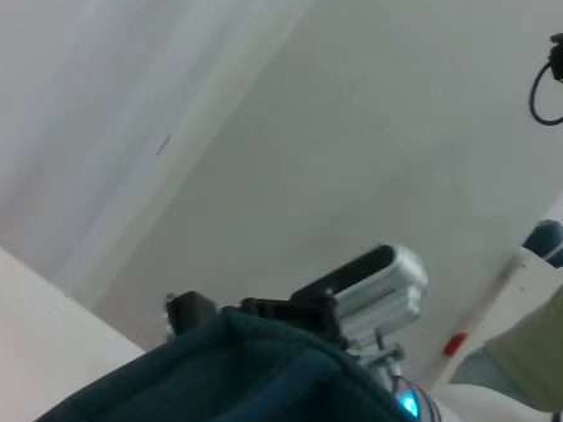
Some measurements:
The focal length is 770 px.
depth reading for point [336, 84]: 1.56 m
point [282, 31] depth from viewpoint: 1.48 m
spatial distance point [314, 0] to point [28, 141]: 0.87 m
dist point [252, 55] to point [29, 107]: 0.68 m
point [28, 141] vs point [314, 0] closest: Point [28, 141]
